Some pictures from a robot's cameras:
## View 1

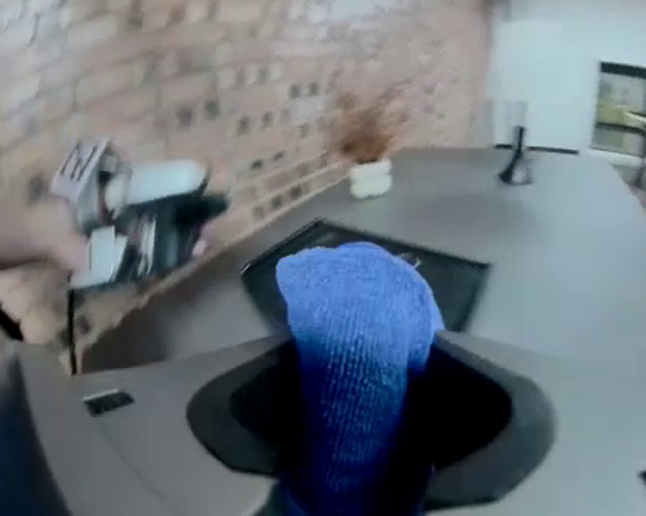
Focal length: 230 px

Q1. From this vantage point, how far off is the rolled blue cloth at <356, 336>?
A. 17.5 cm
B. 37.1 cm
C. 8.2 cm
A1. C.

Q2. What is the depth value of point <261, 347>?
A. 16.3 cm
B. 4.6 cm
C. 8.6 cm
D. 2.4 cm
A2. C.

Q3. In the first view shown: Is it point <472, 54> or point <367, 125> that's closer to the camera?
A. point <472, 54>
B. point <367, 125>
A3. B.

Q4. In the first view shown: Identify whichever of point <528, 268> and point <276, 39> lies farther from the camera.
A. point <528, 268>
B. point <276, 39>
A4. B.

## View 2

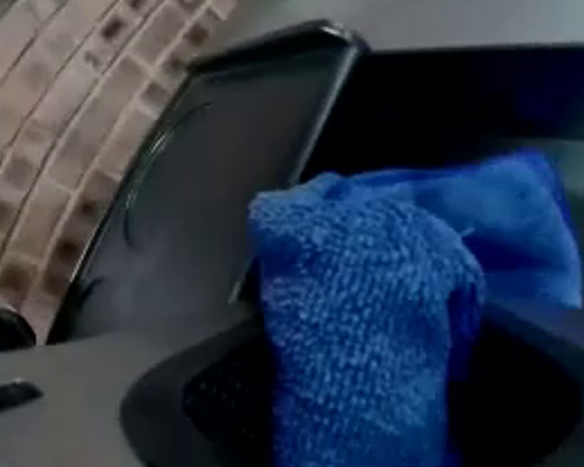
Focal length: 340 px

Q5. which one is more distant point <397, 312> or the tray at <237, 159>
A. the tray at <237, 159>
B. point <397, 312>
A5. A.

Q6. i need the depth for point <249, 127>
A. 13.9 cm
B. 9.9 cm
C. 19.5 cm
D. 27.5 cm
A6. A.

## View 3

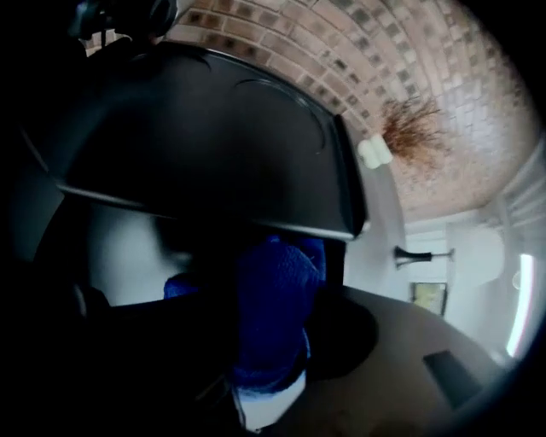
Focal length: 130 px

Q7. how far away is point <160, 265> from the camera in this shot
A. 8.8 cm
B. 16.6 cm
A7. A.

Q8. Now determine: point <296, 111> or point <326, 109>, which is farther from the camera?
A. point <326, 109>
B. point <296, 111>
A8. A.

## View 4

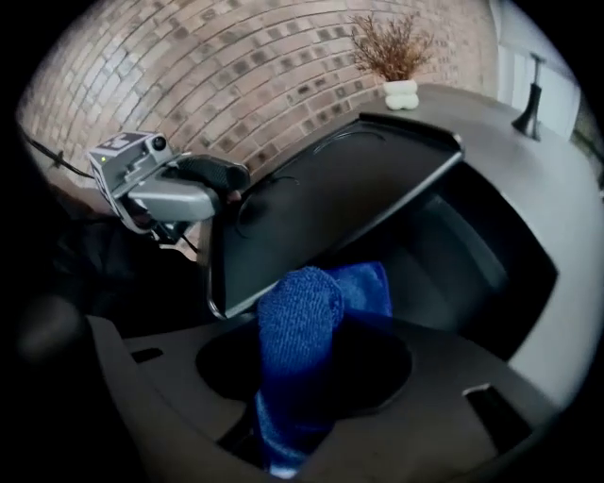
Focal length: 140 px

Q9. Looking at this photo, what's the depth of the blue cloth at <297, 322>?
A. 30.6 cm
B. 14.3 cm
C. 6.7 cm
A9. C.

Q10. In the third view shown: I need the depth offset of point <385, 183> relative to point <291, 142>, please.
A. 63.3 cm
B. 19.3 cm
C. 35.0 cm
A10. C.

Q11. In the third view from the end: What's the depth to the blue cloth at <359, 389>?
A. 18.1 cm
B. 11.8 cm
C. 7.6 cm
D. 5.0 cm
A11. C.

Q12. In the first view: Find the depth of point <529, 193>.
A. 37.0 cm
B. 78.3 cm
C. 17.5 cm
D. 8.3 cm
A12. A.

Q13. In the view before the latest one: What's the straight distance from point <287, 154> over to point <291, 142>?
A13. 1.3 cm

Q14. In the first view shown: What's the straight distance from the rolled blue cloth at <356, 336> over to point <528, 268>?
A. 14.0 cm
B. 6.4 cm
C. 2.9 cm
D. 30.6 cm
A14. D.

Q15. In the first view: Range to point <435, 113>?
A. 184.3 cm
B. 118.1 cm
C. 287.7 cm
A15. B.

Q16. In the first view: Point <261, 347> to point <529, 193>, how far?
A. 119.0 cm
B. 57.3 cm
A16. B.

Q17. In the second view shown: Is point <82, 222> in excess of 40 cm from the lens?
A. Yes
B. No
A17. A.

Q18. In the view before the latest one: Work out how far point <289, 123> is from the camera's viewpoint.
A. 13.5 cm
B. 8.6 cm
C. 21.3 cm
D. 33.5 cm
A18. B.

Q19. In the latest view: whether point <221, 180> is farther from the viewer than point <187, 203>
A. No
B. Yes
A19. B.

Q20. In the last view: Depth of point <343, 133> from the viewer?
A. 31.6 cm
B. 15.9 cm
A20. B.

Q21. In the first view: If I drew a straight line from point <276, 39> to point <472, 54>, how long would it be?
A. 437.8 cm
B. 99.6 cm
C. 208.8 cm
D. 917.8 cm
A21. C.

